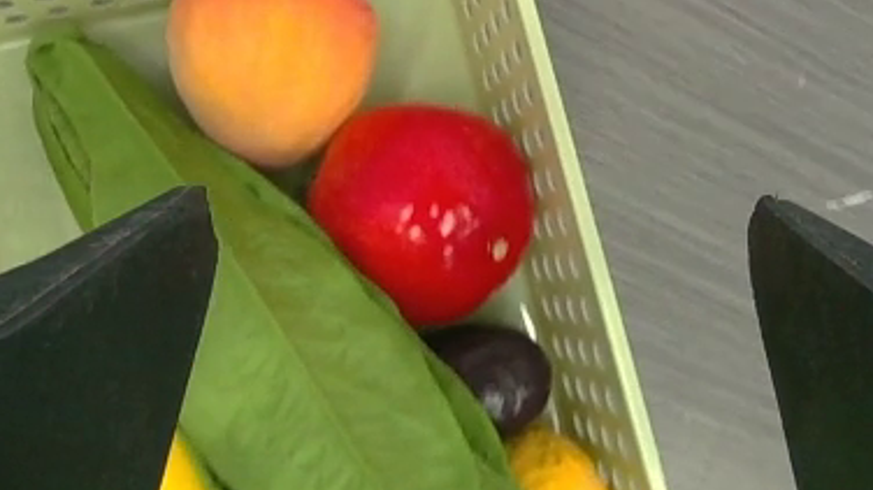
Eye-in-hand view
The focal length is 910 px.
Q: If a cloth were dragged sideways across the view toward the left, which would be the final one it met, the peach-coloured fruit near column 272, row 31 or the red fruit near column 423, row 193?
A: the peach-coloured fruit
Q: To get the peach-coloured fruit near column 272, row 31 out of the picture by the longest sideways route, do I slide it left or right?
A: right
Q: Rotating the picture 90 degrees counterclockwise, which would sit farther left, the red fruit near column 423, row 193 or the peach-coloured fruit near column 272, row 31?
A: the peach-coloured fruit
